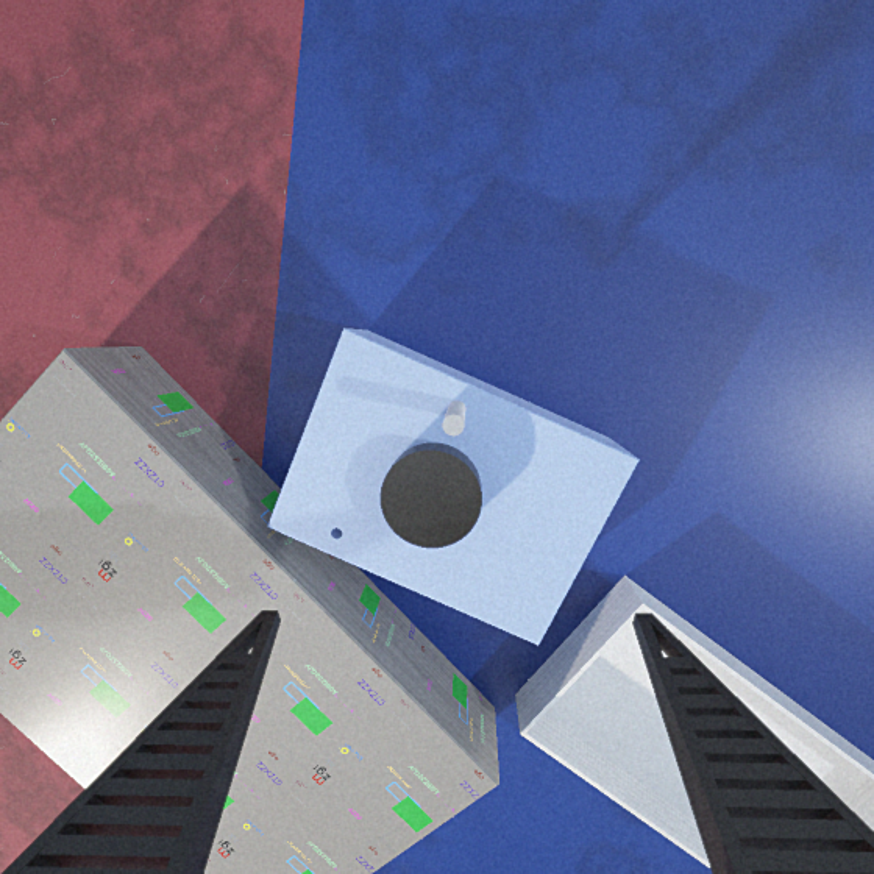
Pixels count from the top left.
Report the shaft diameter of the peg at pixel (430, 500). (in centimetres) about 3.4 cm
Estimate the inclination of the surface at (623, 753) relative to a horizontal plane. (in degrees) about 0 degrees
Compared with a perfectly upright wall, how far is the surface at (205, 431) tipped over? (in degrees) about 0 degrees
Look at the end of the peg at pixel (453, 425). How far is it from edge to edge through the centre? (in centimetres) about 0.6 cm
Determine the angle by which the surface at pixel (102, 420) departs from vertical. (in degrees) about 90 degrees
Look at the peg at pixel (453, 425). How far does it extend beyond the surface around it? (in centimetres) about 3.4 cm
